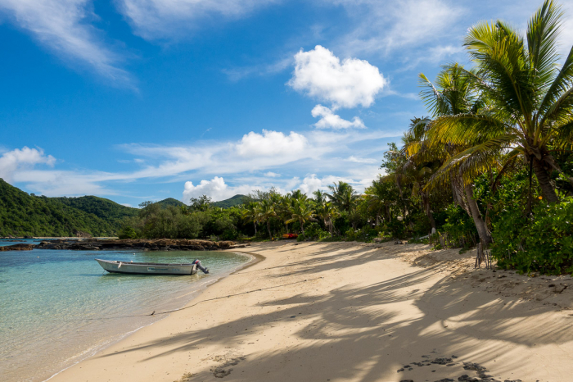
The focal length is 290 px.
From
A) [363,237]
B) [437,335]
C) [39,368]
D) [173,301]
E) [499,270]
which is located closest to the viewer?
[437,335]

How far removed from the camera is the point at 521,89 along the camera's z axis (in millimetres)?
7133

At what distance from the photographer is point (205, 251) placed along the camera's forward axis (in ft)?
131

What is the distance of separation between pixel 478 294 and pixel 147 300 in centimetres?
1045

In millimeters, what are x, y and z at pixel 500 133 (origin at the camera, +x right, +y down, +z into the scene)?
(5665, -1527, 7805)

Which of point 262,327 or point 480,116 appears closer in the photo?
point 262,327

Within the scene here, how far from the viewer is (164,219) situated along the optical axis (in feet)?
182

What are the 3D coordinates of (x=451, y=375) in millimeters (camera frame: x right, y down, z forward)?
(1687, 1888, 3016)

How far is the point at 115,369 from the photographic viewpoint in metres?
4.78

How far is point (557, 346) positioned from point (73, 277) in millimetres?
22372

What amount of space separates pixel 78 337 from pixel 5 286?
1297 cm

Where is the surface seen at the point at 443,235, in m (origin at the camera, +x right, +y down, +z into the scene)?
(7.01, 2.00, 13.20)

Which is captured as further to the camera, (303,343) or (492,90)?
(492,90)

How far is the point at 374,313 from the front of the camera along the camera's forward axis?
5676 mm

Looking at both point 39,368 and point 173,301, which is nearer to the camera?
point 39,368

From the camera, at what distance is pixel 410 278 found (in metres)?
8.73

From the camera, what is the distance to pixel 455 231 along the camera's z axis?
11.9 metres

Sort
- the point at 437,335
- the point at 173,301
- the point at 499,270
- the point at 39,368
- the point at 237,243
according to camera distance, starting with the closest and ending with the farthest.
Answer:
the point at 437,335, the point at 39,368, the point at 499,270, the point at 173,301, the point at 237,243

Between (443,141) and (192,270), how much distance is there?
1476 cm

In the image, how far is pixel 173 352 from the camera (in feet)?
16.8

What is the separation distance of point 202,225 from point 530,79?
173 feet

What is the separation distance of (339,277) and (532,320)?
6586mm

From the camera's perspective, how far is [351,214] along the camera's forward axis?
3481cm
